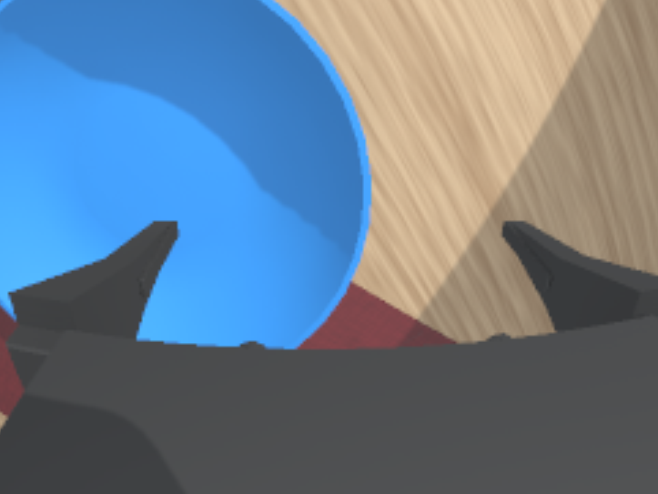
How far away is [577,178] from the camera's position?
0.731ft

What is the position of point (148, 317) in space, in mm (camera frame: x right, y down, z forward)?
(-86, 37, 221)

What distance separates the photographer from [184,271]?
0.223 m

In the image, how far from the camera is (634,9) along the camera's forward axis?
18.5 cm

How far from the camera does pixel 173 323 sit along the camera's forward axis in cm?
22.1

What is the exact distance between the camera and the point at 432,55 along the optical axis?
0.627 ft

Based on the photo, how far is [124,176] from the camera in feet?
0.658

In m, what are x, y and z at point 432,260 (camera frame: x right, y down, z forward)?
(0.051, 0.008, 0.236)

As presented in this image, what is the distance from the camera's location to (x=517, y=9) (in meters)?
0.184

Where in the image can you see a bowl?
(159, 132)

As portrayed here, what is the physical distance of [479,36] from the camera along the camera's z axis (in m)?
0.188
